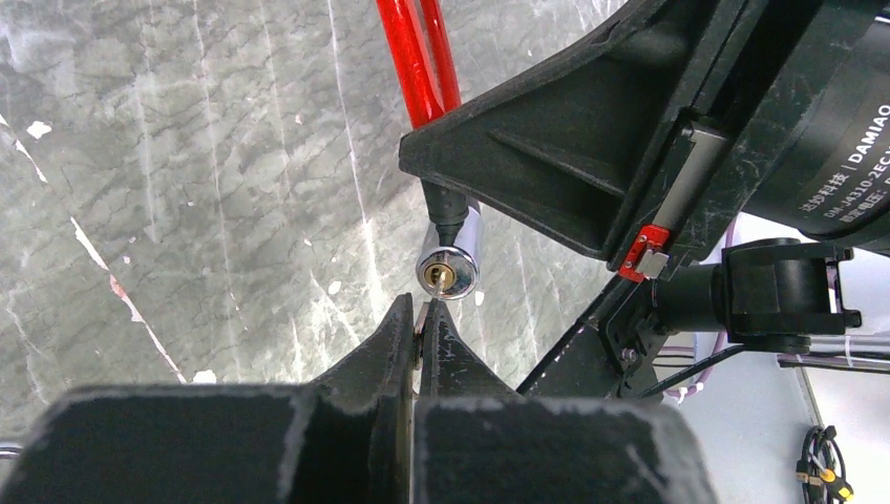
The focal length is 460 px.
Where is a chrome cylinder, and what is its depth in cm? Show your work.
Pixel: (446, 263)
Opposite edges: (421, 251), (477, 253)
Size in pixels = sqrt((477 - 421)**2 + (253 - 251)**2) = 56 px
Actual size ~ 2.2 cm
Depth = focal length * actual size / size in pixels = 460 * 2.2 / 56 = 18.1 cm
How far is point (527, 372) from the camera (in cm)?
33.4
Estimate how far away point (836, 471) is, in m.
0.681
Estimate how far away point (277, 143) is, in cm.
24.1
